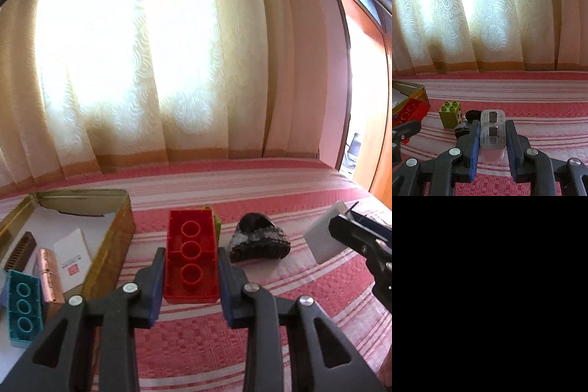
1. Now find how far the spot at pixel [430, 104] is from the spot at pixel [572, 143]. Give it in centimeters. Format: JSON
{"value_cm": 30.2}
2. What's the z-distance of the green brick at [450, 114] from the camera, in centimeters? Format: JSON
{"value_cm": 23.0}
3. What is the direct line distance between the spot at pixel [537, 86] and the green brick at [450, 114], in centimeters? Format: JSON
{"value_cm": 23.2}
4. i need the depth for the spot at pixel [416, 22]
Give it in centimeters. Format: JSON
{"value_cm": 38.3}
5. between the spot at pixel [537, 86] and the spot at pixel [572, 143] which is further from camera
Format: JSON
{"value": "spot at pixel [537, 86]"}
6. depth from camera for the spot at pixel [395, 122]
Give it in centimeters. Format: JSON
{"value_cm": 16.4}
7. please estimate depth for the spot at pixel [430, 104]
Give it in centimeters. Format: JSON
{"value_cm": 31.6}
